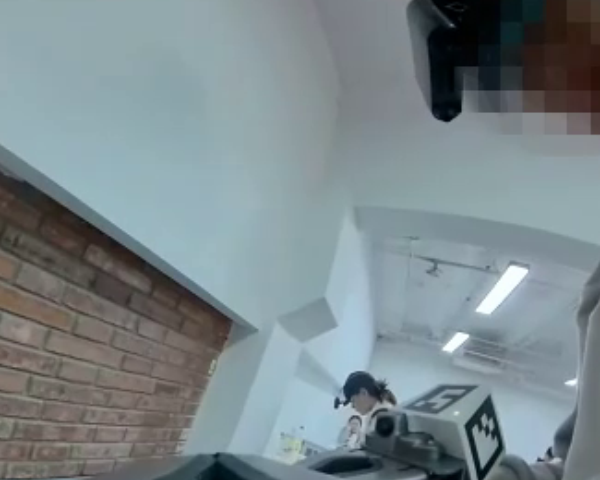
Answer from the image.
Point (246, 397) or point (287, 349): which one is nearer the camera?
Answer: point (246, 397)
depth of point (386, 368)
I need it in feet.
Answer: 19.3 ft
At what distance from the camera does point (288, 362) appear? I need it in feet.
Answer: 4.1 ft
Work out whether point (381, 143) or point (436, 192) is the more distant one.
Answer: point (381, 143)
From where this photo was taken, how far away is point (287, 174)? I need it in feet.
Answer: 3.9 ft
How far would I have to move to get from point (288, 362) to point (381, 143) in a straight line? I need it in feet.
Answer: 4.2 ft
